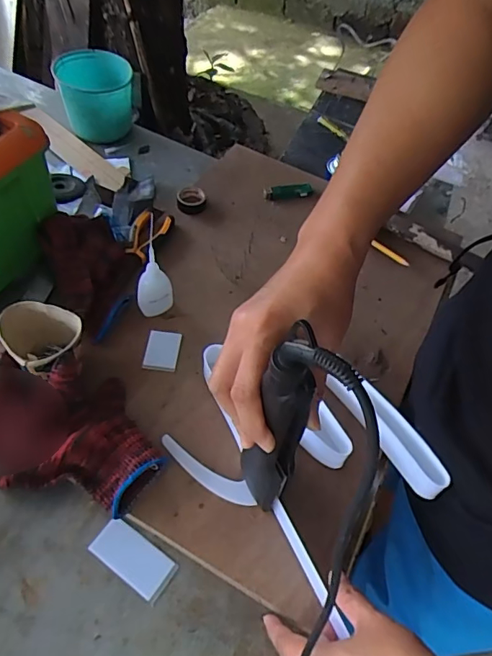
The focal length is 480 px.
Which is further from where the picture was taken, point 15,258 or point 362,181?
point 15,258

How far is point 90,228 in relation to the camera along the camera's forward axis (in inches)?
25.22

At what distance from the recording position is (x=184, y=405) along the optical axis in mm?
556

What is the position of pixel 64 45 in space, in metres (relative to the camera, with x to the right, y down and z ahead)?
(-0.551, -0.858, 1.438)

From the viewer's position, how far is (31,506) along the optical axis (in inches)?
19.82

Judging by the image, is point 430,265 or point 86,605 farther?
point 430,265

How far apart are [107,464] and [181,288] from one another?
0.247 metres

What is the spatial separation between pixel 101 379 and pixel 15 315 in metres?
0.115

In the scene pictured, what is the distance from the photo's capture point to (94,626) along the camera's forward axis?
1.462 ft

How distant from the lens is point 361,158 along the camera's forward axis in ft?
1.160

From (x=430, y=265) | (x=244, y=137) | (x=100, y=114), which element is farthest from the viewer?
(x=244, y=137)

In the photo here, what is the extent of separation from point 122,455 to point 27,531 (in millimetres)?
115

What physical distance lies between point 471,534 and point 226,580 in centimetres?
23.5

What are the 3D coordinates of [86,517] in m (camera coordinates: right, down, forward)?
(-0.161, 0.190, 0.498)

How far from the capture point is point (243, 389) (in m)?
0.323

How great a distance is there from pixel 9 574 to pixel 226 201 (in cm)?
55.7

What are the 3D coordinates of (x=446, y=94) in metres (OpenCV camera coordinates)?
(0.148, -0.172, 0.346)

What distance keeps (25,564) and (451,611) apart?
1.393 feet

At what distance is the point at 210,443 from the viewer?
0.529 m

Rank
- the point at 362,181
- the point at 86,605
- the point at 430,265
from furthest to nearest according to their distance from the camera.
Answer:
1. the point at 430,265
2. the point at 86,605
3. the point at 362,181

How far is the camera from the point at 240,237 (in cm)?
71.4

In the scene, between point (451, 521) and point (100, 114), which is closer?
point (451, 521)

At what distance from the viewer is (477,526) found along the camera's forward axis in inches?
18.02
